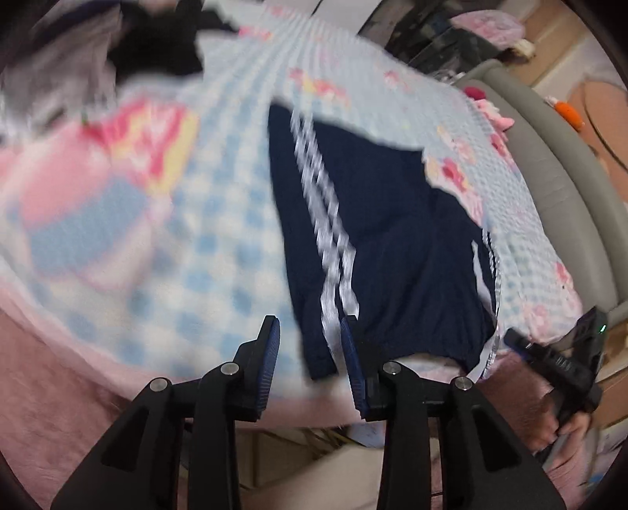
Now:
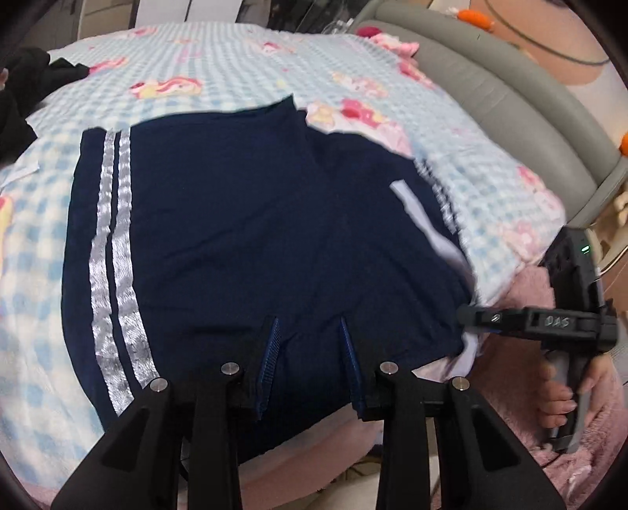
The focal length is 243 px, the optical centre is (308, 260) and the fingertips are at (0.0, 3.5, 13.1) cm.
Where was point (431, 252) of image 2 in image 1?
[477, 295]
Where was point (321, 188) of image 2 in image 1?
[431, 228]
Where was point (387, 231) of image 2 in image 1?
[459, 271]
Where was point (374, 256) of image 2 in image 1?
[450, 282]
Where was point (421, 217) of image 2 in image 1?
[478, 270]
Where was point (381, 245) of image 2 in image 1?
[455, 278]
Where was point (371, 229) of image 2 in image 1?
[452, 266]
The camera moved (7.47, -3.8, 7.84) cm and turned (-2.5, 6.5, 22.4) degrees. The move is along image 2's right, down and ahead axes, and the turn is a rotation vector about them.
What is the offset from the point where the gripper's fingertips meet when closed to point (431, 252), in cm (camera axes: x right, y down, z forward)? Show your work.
Match in image 1: (477, 295)
Lens distortion: too large to triangulate
Estimated depth ≈ 18.5 cm
Right of the camera ≈ 10.3 cm
Down from the camera ≈ -0.7 cm
From the fingertips = (right, down, depth) - fingertips = (10.3, -0.7, 18.5) - (0.0, 3.5, 13.1) = (10.3, -4.2, 5.4) cm
Would closing now pinch that exact spot? no
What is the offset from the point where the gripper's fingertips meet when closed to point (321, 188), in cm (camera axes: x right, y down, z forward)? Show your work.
Match in image 1: (431, 228)
Lens distortion: too large to triangulate
Estimated depth ≈ 18.5 cm
Right of the camera ≈ 1.0 cm
Down from the camera ≈ -5.7 cm
From the fingertips = (right, down, depth) - fingertips = (1.0, -5.7, 18.5) - (0.0, 3.5, 13.1) = (1.0, -9.2, 5.4) cm
Would closing now pinch that exact spot? no
